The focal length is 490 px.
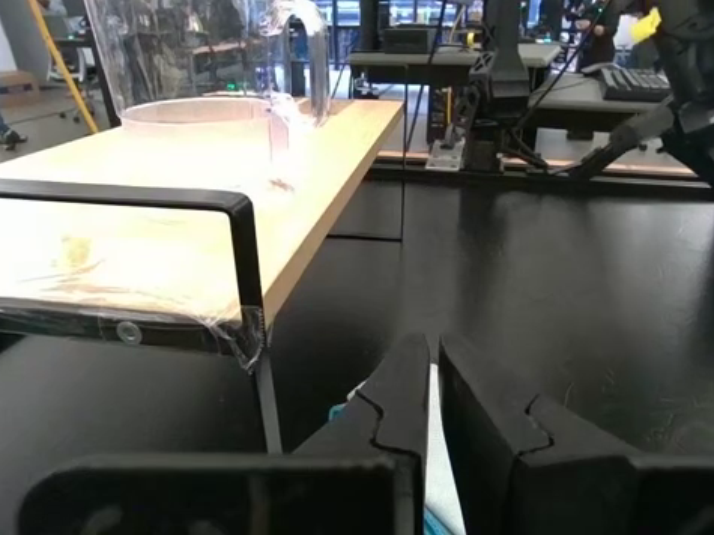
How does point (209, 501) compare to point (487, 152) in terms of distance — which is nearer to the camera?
point (209, 501)

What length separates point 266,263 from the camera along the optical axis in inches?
6.55

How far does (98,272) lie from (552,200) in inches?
23.46

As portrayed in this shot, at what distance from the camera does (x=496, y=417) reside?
0.066m

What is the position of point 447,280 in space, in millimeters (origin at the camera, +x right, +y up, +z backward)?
(85, -12, -451)

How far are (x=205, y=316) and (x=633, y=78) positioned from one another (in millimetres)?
1264

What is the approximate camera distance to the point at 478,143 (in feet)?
2.324

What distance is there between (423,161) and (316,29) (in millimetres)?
619

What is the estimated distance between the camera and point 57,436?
29.5cm

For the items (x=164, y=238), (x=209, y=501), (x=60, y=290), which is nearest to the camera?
(x=209, y=501)

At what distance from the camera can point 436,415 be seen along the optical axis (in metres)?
0.277

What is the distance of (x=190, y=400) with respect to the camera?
319 mm

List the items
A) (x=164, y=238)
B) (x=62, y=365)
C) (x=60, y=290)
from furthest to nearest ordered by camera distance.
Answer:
1. (x=62, y=365)
2. (x=164, y=238)
3. (x=60, y=290)

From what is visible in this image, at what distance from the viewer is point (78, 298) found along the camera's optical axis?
0.486 feet

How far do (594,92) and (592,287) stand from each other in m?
0.853

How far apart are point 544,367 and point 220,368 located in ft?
0.749

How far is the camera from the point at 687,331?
0.367 metres

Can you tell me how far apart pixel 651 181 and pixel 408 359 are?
29.10 inches

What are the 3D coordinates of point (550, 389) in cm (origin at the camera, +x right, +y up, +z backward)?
(12.9, -8.1, -31.4)

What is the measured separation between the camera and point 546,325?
380mm

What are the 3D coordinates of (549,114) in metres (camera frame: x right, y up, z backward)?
(0.420, 0.332, -1.034)

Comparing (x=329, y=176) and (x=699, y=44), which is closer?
(x=329, y=176)

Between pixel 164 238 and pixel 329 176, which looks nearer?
pixel 164 238
